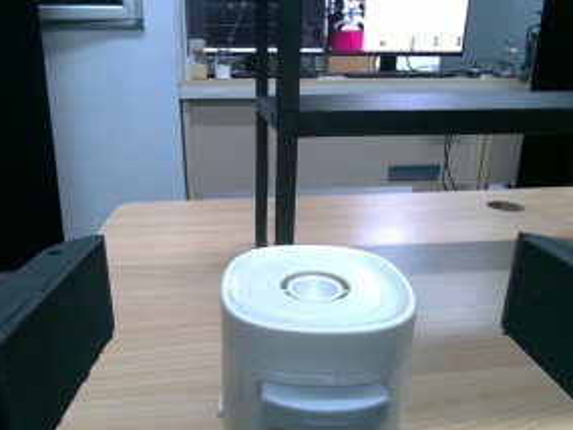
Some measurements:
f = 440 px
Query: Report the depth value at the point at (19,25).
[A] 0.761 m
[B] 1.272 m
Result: B
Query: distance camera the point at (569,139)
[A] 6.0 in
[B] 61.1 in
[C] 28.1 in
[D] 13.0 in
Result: B
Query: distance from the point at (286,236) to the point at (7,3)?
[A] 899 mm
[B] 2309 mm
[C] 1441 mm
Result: C
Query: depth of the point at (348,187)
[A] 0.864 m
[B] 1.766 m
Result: B
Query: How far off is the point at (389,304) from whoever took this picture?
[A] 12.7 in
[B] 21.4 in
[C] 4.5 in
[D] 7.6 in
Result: C
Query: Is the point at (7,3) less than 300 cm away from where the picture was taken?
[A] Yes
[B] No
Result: A
